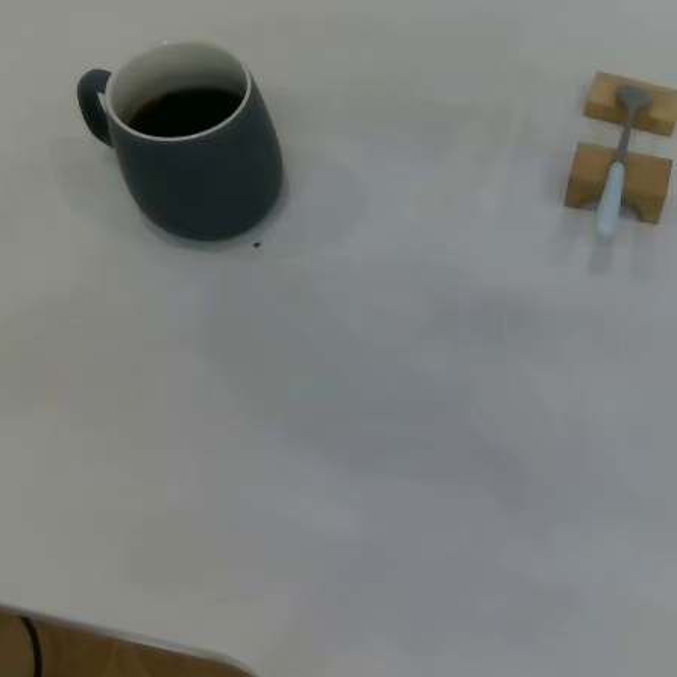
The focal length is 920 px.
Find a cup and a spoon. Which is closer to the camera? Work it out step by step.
Cup: at (207, 182), depth ≈ 51.9 cm
Spoon: at (632, 97), depth ≈ 60.1 cm
Depths: 51.9 < 60.1
Closer: cup
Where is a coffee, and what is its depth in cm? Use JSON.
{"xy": [182, 113], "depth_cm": 55.4}
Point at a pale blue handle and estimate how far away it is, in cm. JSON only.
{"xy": [607, 211], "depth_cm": 53.5}
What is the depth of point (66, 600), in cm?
45.8
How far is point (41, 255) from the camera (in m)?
0.550
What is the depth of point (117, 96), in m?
0.517
